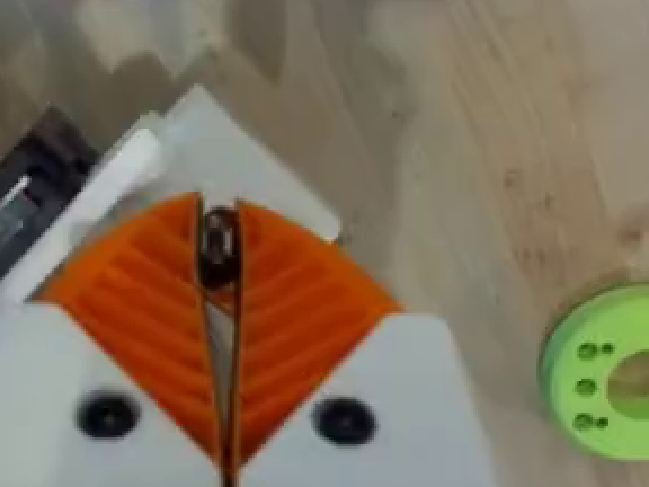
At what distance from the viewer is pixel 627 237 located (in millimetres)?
411

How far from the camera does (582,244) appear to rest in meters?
0.41

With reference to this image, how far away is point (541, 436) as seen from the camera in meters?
0.45

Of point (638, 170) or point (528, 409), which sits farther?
point (528, 409)

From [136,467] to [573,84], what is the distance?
1.018 feet

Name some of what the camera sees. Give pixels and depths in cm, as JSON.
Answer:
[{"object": "screw", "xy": [215, 249], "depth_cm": 17.8}]

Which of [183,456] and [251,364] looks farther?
[251,364]

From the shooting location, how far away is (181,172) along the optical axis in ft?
0.68

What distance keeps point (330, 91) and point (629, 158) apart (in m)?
0.14

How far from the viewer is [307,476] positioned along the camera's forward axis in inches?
4.93

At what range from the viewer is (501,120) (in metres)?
0.39

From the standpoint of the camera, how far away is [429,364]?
155 millimetres

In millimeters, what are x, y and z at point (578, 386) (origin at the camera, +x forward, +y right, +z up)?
(423, 120, -69)

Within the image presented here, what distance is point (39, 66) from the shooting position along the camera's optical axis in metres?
0.36

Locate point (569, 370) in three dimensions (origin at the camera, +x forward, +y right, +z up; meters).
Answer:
(0.411, 0.112, -0.059)

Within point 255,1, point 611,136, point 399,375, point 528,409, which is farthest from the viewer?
point 528,409

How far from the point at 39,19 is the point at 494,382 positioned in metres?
0.28

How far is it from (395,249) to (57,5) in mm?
193
